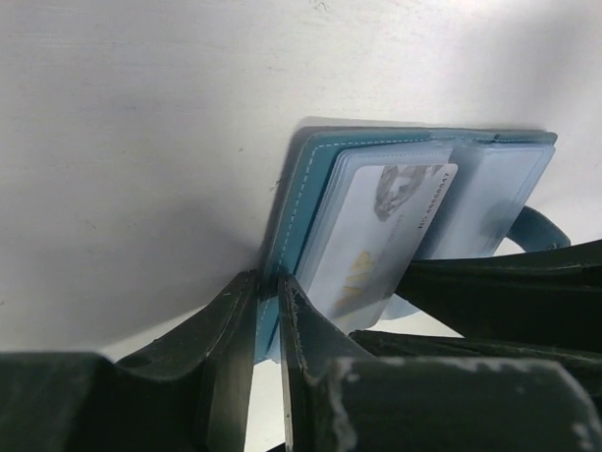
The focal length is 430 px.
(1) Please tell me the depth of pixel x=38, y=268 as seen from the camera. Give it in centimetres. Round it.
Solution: Roughly 10 cm.
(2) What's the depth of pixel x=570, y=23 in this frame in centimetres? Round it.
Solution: Roughly 17 cm.
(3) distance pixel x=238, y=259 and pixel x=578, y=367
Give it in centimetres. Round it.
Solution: Roughly 11 cm.
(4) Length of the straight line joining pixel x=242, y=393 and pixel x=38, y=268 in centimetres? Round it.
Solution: Roughly 6 cm.
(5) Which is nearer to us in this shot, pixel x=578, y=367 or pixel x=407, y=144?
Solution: Pixel x=578, y=367.
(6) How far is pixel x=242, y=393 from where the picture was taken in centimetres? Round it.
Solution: Roughly 12 cm.
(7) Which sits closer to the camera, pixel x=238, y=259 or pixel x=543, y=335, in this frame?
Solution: Pixel x=238, y=259.
